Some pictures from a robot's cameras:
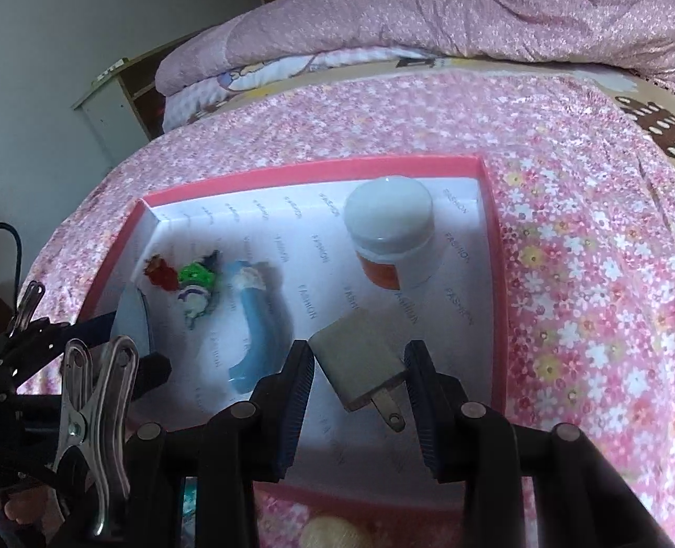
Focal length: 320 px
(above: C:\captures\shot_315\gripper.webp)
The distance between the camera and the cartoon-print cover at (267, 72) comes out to 61.9 centimeters.
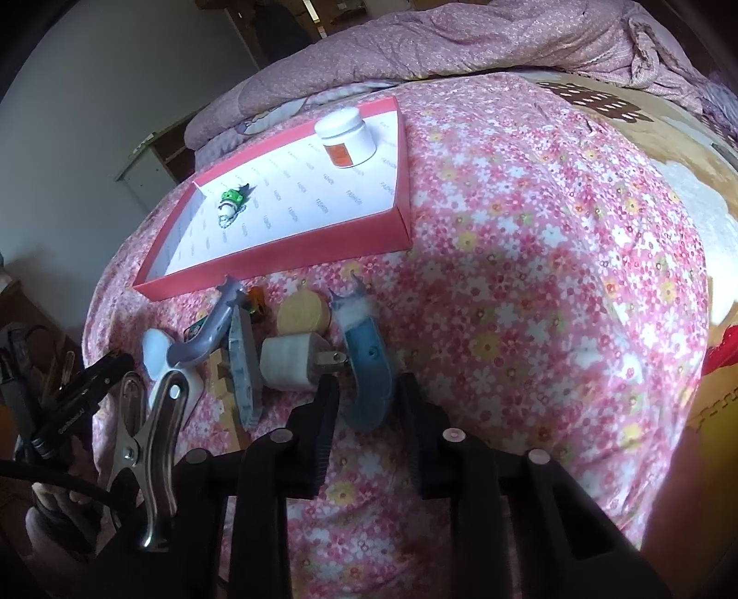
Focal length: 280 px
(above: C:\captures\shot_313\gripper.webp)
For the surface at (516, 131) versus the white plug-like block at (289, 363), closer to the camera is the white plug-like block at (289, 363).
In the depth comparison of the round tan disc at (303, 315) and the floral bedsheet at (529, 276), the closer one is the floral bedsheet.
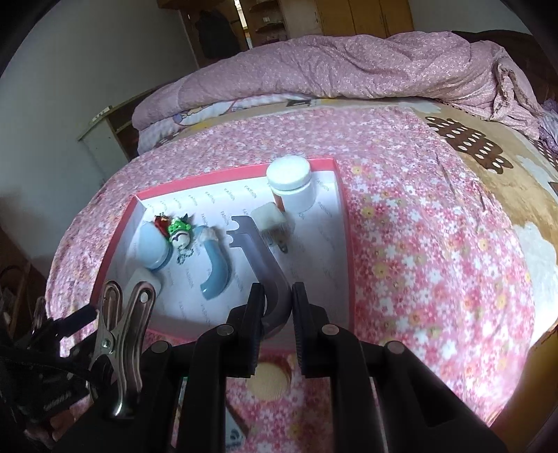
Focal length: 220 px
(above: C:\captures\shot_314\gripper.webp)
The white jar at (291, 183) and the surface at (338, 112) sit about 35.1 centimeters from each other.
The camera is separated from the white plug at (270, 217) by 18.4 centimeters.
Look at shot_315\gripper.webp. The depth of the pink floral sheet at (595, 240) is 13.5 centimeters.
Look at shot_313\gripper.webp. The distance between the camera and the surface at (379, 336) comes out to 12.8 centimeters.
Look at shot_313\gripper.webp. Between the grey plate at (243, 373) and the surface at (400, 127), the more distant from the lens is the surface at (400, 127).
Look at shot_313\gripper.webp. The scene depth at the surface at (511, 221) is 13.7 centimeters.
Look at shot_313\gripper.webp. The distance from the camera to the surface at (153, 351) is 19.0 centimeters.
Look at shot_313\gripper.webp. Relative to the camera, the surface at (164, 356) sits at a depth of 17.8 centimeters.
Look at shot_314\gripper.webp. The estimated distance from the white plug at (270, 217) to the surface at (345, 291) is 8.8 centimeters.
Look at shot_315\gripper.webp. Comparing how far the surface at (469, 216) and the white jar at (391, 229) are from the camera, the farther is the surface at (469, 216).
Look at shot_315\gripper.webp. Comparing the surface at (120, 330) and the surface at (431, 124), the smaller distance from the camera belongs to the surface at (120, 330).
